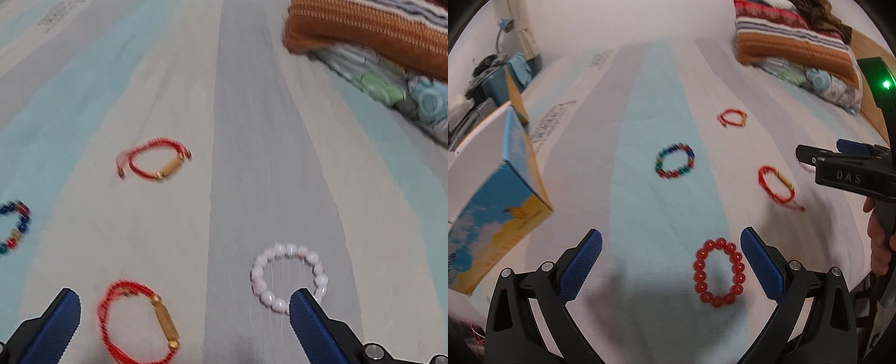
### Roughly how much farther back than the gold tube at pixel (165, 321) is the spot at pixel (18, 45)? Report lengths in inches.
13.8

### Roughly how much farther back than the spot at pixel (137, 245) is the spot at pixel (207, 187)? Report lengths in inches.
2.5

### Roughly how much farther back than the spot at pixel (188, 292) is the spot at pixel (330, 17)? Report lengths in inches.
14.6

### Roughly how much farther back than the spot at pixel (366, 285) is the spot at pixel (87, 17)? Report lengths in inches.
16.4

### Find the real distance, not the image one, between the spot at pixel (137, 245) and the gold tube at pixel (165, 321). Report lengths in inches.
2.8

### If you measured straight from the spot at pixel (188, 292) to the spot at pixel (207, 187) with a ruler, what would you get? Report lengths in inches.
4.4

